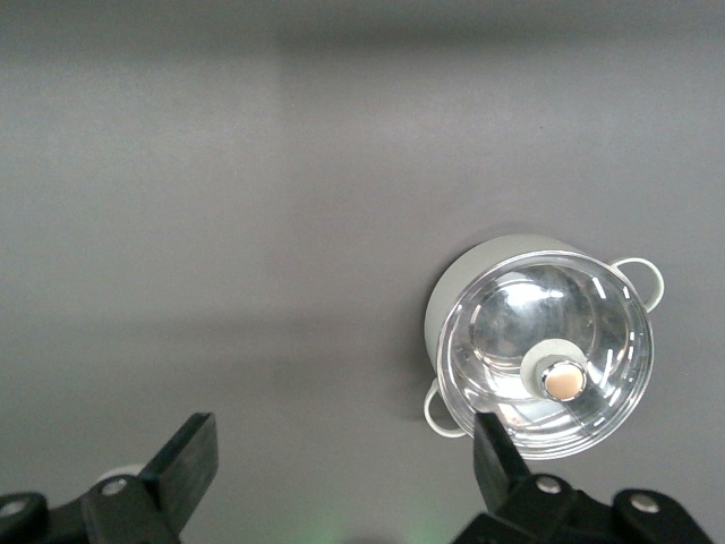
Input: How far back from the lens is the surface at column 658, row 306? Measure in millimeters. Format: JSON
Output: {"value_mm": 608}
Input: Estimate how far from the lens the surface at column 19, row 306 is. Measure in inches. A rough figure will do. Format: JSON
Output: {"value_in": 25}
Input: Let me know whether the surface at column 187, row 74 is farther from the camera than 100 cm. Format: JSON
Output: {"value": false}
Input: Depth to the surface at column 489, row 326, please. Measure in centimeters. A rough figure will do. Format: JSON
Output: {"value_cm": 56}
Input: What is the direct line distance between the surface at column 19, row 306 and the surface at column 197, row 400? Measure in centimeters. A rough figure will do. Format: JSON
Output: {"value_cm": 29}
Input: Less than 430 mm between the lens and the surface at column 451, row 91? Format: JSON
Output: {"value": false}
